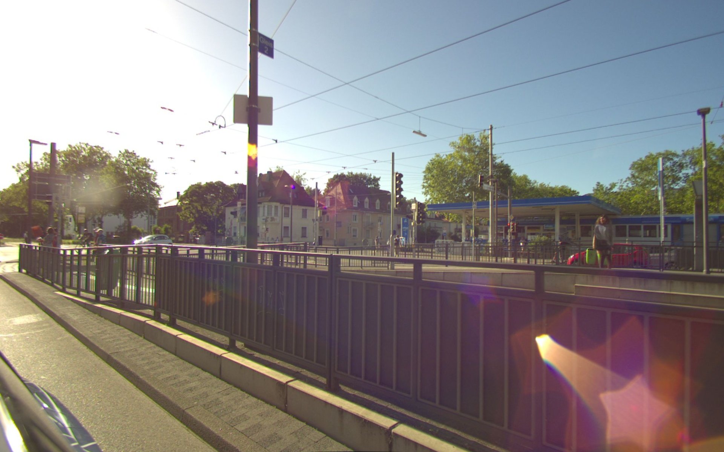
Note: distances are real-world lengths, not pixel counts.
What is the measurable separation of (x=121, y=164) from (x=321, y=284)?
235ft

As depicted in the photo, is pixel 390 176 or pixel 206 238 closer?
pixel 390 176

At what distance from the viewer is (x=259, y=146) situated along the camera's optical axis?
3.89 m

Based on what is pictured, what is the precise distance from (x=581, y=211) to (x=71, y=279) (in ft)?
147

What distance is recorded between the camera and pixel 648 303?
8651mm

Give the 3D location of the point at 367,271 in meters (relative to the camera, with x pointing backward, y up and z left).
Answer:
(-15.03, -1.83, -0.44)

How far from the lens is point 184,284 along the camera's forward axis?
34.4ft

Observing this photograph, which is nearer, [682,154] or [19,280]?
[19,280]

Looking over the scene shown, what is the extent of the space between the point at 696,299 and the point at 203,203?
74.4m

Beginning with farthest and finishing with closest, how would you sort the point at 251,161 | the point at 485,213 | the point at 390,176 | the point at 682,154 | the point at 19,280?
1. the point at 682,154
2. the point at 485,213
3. the point at 390,176
4. the point at 19,280
5. the point at 251,161

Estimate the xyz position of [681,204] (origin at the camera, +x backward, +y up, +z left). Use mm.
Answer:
(-62477, 3323, -54016)

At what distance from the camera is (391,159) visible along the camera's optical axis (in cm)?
1485

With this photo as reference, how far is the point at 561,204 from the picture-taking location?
3304cm

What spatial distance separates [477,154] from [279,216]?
1327 inches

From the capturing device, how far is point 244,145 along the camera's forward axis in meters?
3.74

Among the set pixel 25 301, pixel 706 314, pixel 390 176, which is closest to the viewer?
pixel 706 314

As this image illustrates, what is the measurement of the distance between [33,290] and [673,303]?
14861 millimetres

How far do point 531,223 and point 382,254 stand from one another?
3594 cm

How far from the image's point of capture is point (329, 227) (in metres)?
79.8

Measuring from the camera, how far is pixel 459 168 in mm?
55548

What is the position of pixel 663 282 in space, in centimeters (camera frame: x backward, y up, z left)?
(-892, -132, -728)

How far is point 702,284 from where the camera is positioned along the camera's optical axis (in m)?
8.48

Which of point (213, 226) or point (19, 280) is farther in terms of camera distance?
point (213, 226)
